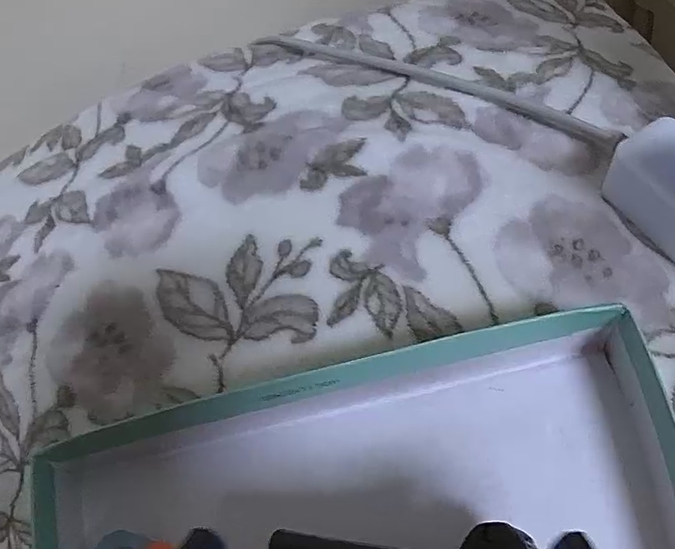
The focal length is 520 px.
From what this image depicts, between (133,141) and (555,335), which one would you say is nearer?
(555,335)

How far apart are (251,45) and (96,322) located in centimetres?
20.9

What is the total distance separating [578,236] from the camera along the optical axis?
0.20 meters

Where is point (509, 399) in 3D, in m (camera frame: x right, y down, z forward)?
(0.061, 0.043, 0.171)

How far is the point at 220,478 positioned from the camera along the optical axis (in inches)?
6.95

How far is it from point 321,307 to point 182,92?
0.20m

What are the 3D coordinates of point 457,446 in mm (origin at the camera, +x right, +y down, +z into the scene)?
(41, 59, 166)

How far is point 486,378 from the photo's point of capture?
0.18 m

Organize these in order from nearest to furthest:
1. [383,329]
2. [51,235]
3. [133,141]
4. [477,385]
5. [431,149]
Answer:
[477,385], [383,329], [431,149], [51,235], [133,141]

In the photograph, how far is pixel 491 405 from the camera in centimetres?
17.1

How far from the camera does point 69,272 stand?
252 millimetres

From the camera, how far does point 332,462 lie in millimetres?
172

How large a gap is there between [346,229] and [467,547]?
0.465 ft

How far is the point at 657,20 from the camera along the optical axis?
338mm

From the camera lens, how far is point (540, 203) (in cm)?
21.6

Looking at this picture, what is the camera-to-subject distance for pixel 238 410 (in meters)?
0.17

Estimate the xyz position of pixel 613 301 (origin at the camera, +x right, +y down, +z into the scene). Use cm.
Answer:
(11.0, 0.6, 18.6)

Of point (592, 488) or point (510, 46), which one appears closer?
point (592, 488)

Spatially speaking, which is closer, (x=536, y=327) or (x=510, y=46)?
(x=536, y=327)

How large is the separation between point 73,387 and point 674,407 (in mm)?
258

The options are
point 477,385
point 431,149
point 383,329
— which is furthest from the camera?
point 431,149

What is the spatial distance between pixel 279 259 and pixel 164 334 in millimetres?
60

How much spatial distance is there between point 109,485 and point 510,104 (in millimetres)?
258
